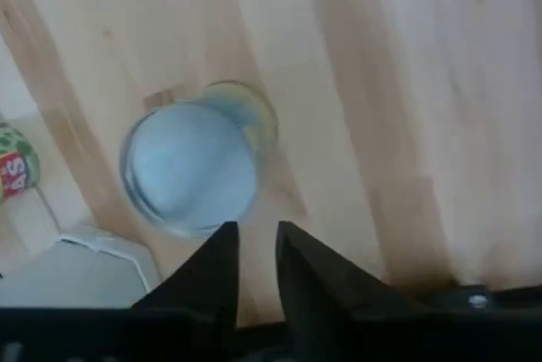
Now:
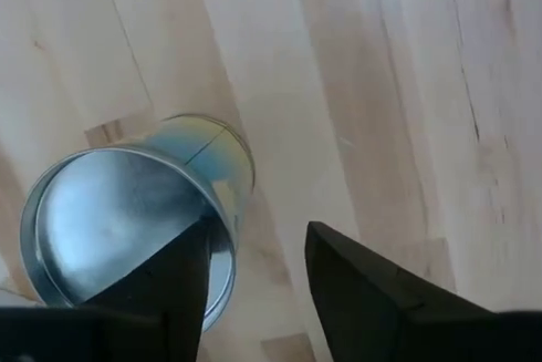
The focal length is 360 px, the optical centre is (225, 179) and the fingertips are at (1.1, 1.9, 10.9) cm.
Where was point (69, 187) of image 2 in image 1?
[148, 134]
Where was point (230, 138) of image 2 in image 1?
[256, 97]
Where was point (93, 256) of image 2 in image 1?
[166, 181]
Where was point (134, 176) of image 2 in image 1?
[193, 125]
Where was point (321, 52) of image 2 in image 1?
[327, 28]
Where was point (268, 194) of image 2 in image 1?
[287, 143]
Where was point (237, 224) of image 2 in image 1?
[261, 158]
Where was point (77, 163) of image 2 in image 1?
[154, 116]
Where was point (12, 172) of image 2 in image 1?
[90, 131]
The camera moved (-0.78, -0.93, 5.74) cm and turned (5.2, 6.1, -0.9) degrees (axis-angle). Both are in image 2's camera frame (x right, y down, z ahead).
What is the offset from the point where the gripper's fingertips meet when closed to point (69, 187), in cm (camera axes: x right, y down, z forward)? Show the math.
In image 1: (148, 134)
Lens distortion: small
Without the rotation = (148, 134) rotated by (-5.2, -6.1, 0.9) degrees = (108, 165)
Parallax in x = 108 − 69 = 39 px
Pixels from centre = 108 − 225 = -117 px
Depth = (focal length × move right − pixels from centre × move ahead) ÷ parallax = (360 × (-0.78) − (-117) × 5.74) ÷ 39 = (-280.8 − (-671.58)) ÷ 39 = 390.78 ÷ 39 = 10.0 cm
Right of the camera = (x − centre x) × depth ÷ focal length = (69 − 225) × 10.0 ÷ 360 = -4.3 cm
Down from the camera = (y − centre y) × depth ÷ focal length = (187 − 179) × 10.0 ÷ 360 = 0.2 cm
From the fingertips = (right, down, depth) − fingertips = (-4.3, 0.2, 10.0) − (1.1, 1.9, 10.9) = (-5.4, -1.7, -0.9) cm
Would closing now pinch that exact spot? no
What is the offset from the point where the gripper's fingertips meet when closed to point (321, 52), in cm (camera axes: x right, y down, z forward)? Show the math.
In image 1: (327, 28)
Lens distortion: small
Without the rotation = (327, 28) rotated by (-5.2, -6.1, 0.9) degrees = (286, 69)
Parallax in x = 286 − 321 = -35 px
Pixels from centre = 286 − 225 = 61 px
Depth = (focal length × move right − pixels from centre × move ahead) ÷ parallax = (360 × (-0.78) − 61 × 5.74) ÷ (-35) = (-280.8 − 350.14) ÷ (-35) = -630.94 ÷ (-35) = 18.0 cm
Right of the camera = (x − centre x) × depth ÷ focal length = (321 − 225) × 18.0 ÷ 360 = 4.8 cm
Down from the camera = (y − centre y) × depth ÷ focal length = (52 − 179) × 18.0 ÷ 360 = -6.3 cm
From the fingertips = (right, down, depth) − fingertips = (4.8, -6.3, 18.0) − (1.1, 1.9, 10.9) = (3.7, -8.2, 7.1) cm
Would closing now pinch that exact spot? no
